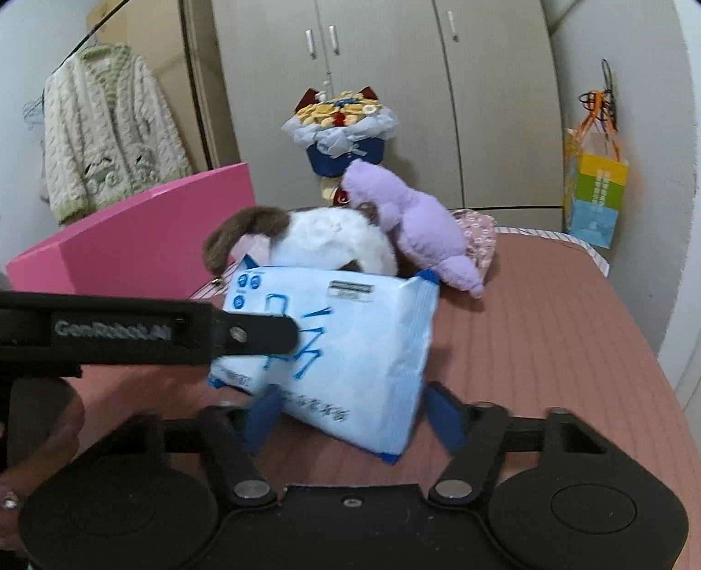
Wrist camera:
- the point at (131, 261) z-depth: 25.0 cm.
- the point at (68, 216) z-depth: 76.7 cm.
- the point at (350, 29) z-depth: 82.6 cm.
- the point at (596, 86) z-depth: 57.4 cm.
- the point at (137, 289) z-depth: 25.7 cm.
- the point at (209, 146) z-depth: 117.5 cm.
